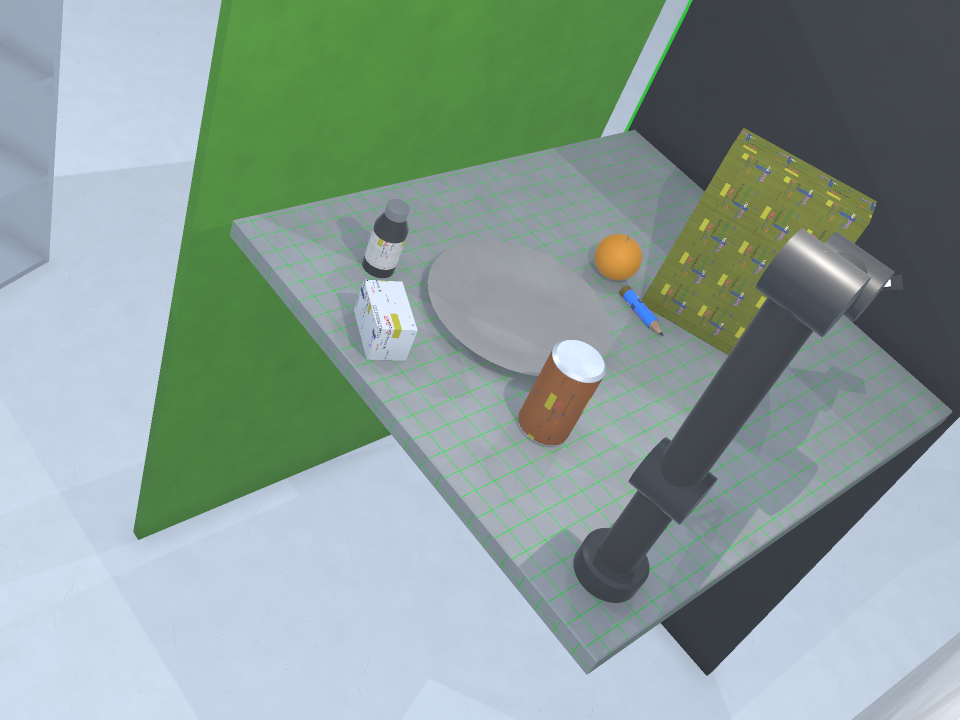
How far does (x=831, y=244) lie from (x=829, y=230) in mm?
381

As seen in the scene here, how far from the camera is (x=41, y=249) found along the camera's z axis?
2280 millimetres

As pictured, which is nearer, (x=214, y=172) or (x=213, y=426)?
(x=214, y=172)

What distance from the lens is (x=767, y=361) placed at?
859 millimetres

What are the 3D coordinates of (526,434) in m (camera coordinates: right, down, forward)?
(0.055, 0.088, 1.244)

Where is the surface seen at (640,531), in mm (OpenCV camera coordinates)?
(162, 173, 1055)

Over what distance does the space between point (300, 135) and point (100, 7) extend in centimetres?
199.6

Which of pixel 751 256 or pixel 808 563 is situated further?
pixel 808 563

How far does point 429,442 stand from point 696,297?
18.97 inches

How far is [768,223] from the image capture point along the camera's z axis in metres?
1.353

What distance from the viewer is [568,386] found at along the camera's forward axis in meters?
1.174

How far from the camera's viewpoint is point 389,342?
123.8cm

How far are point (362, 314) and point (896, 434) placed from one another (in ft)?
2.564

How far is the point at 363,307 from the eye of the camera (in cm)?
126.6

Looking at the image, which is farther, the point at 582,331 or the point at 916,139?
the point at 916,139

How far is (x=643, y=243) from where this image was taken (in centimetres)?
161.6

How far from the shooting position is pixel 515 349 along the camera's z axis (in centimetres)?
134.4
